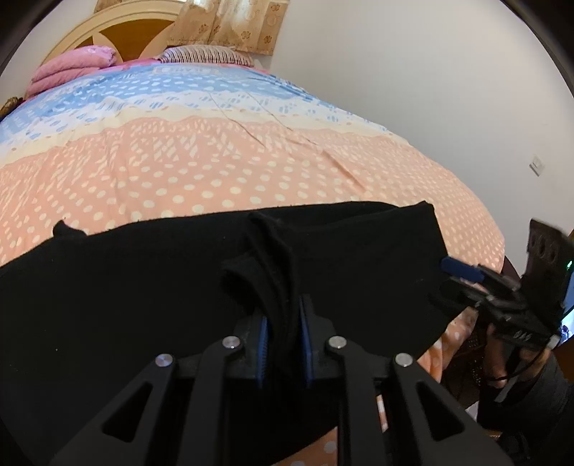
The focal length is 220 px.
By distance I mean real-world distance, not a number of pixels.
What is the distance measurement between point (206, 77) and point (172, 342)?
81.8 centimetres

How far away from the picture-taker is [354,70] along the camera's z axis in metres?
1.206

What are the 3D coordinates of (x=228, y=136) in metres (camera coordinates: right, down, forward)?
(-0.071, -0.150, 0.270)

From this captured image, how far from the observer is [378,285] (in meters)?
0.149

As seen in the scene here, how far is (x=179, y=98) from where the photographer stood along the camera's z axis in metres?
0.360

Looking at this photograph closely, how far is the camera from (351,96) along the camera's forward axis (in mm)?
1330

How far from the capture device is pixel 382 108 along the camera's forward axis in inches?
45.79

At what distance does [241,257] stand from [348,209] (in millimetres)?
105

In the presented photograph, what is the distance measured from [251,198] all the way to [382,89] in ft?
5.117

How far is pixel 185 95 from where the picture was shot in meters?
0.382

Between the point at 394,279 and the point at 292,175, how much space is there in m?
0.146

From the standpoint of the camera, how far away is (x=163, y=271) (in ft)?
0.340

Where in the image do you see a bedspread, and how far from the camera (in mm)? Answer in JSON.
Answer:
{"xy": [201, 168], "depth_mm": 199}

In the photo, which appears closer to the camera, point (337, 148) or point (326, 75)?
point (337, 148)

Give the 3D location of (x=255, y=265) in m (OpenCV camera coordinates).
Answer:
(-0.012, 0.010, 0.111)

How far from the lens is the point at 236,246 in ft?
0.405

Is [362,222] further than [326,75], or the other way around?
[326,75]
